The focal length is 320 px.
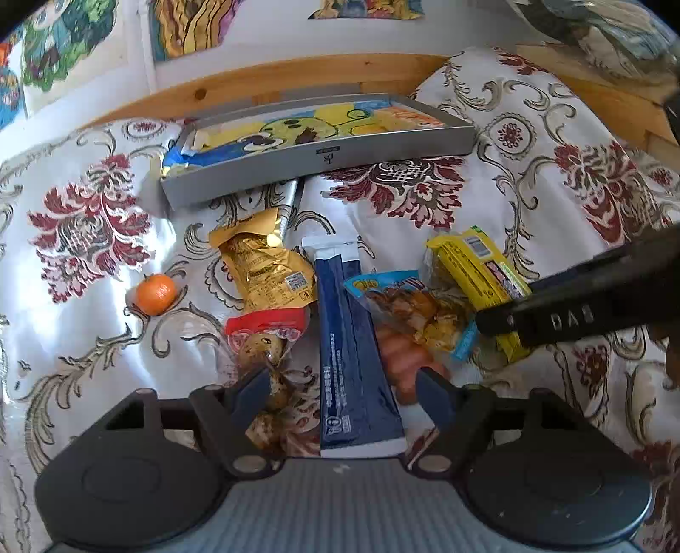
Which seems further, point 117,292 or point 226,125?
point 226,125

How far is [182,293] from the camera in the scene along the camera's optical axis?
0.237 meters

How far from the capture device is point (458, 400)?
9.4cm

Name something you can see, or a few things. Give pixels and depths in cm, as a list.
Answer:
- silver tube (291, 200): 28.9 cm
- grey tray (323, 157): 28.9 cm
- cyan sausage packet (408, 306): 20.1 cm
- small mandarin (155, 293): 22.4 cm
- gold packet (263, 268): 22.8 cm
- long dark blue packet (348, 340): 18.9 cm

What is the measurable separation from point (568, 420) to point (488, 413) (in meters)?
0.025

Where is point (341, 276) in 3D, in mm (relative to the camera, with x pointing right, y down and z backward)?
(-1, -13, -217)

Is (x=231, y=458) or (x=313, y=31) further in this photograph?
(x=313, y=31)

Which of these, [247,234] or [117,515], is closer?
[117,515]

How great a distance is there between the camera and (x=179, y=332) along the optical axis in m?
0.210

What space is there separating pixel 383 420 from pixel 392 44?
0.652 meters

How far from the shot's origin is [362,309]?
0.200 meters

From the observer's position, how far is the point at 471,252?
0.703ft

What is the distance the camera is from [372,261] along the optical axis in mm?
255

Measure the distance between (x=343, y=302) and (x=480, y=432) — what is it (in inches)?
5.51

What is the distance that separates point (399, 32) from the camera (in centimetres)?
46.0

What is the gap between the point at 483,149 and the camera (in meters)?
0.318

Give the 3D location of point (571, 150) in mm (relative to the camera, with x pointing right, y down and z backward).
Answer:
(250, -158, -250)

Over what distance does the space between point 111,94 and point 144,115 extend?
0.433 feet
